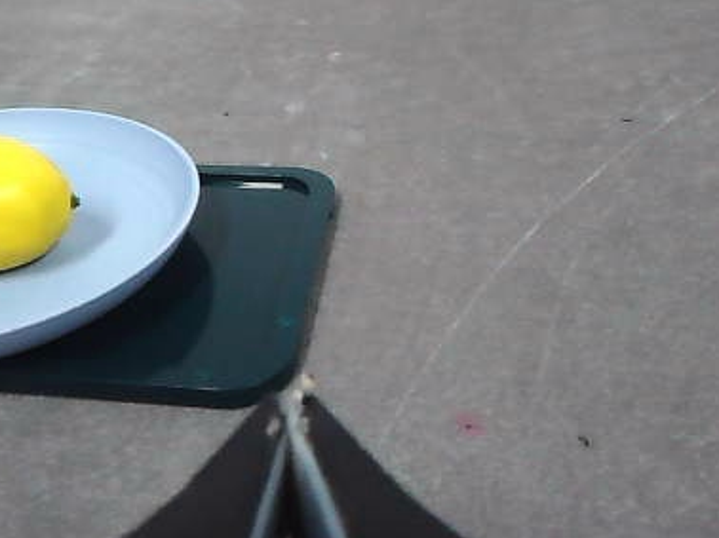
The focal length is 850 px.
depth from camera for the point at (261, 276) Looks like 35.9 cm.
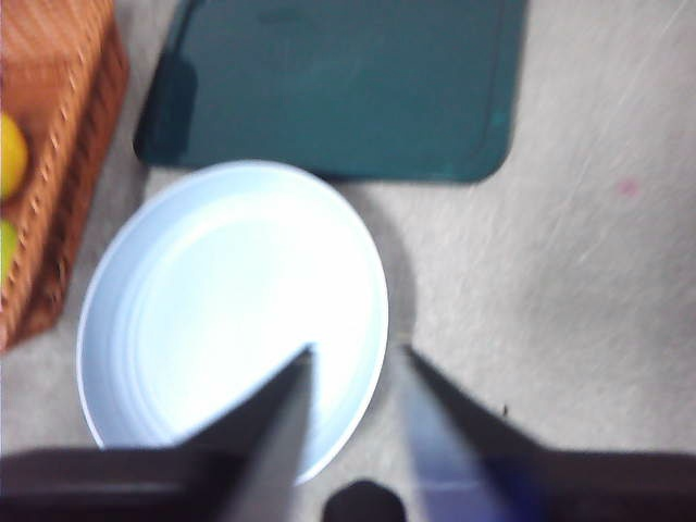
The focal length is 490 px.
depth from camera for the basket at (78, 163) Looks like 33.4 cm.
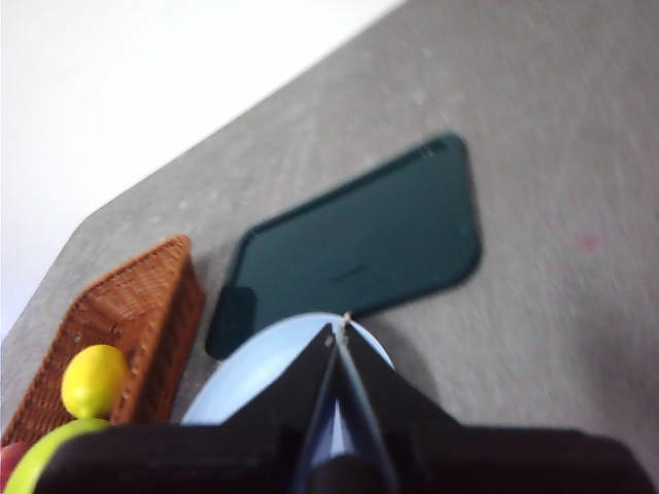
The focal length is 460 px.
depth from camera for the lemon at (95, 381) Looks like 41.0 cm.
